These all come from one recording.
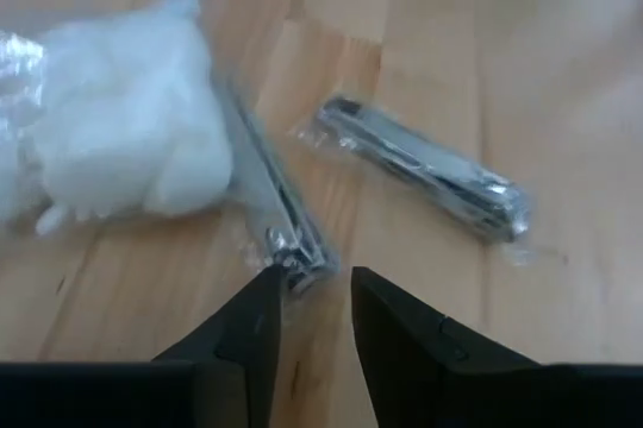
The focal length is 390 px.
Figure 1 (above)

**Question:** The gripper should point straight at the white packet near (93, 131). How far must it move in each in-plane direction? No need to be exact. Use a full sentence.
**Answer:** Centering the claw on the white packet near (93, 131) means moving it 0.06 meters left and 0.04 meters up.

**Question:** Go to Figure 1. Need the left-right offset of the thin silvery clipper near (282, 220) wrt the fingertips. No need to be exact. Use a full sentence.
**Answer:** Centering the tool tip on the thin silvery clipper near (282, 220) calls for a sideways translation of 0.01 meters left.

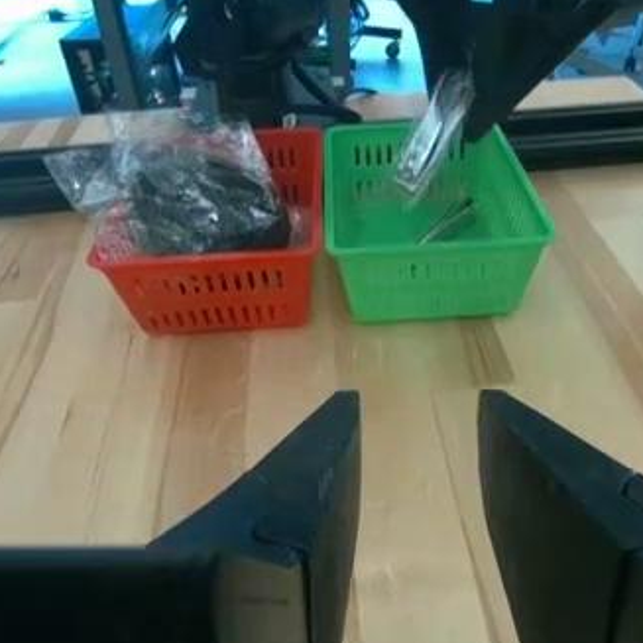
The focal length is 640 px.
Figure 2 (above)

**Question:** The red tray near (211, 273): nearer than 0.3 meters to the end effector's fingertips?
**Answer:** Yes.

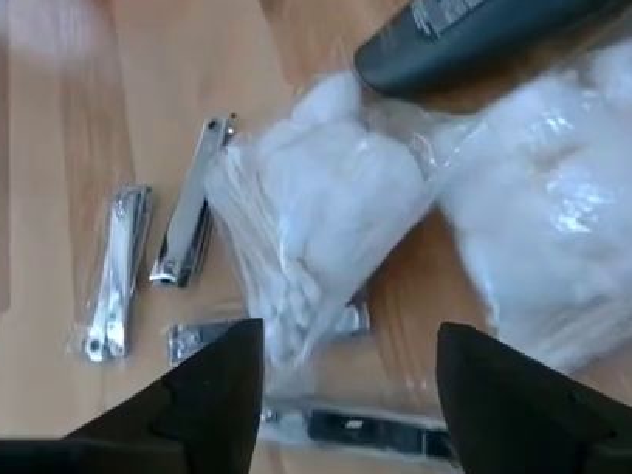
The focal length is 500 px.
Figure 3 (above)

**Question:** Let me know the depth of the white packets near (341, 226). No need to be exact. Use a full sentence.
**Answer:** The distance from the camera to the white packets near (341, 226) comes out to 0.14 meters.

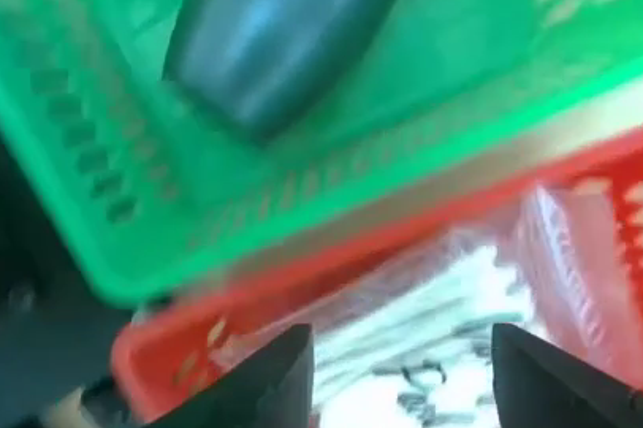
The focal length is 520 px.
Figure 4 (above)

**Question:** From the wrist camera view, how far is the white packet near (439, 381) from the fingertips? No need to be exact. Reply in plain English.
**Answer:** Straight-line range from the fingertips to the white packet near (439, 381): 0.06 meters.

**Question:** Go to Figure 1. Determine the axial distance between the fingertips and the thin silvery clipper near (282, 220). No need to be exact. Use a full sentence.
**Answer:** The axial distance from the jaws to the thin silvery clipper near (282, 220) is 0.02 meters.

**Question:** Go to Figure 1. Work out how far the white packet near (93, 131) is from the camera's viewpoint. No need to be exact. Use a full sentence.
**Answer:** The camera is separated from the white packet near (93, 131) by 0.10 meters.

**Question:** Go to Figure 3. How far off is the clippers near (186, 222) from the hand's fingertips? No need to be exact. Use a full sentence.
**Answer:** The clippers near (186, 222) are located 0.12 meters from the end effector's fingertips.

